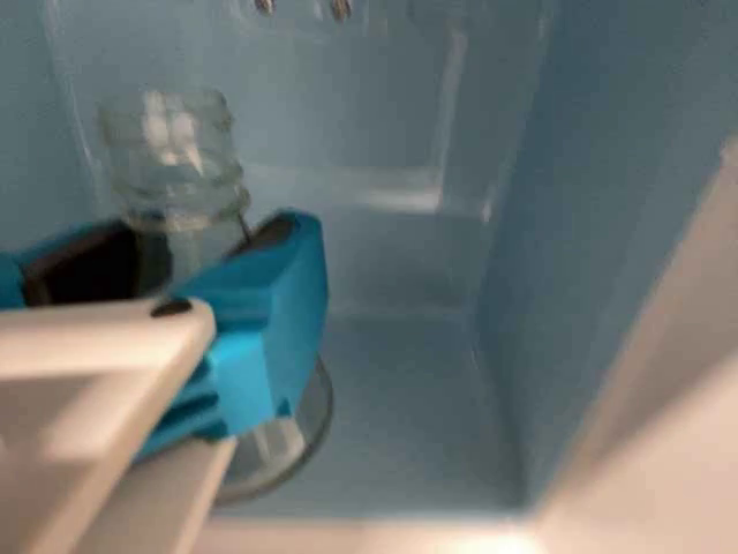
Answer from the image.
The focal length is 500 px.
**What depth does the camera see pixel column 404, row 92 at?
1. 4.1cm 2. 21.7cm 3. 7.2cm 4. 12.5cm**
2

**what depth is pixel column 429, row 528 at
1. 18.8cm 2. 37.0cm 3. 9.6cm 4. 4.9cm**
1

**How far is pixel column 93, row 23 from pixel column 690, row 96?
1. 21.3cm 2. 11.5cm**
1

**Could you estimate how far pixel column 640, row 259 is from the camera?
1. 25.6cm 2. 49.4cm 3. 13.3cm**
3

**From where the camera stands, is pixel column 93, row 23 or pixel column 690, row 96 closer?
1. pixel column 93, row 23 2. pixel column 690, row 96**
2

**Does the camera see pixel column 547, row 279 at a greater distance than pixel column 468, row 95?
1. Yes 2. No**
2

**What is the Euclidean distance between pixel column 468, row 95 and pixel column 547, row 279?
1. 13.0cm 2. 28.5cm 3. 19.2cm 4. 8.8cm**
4

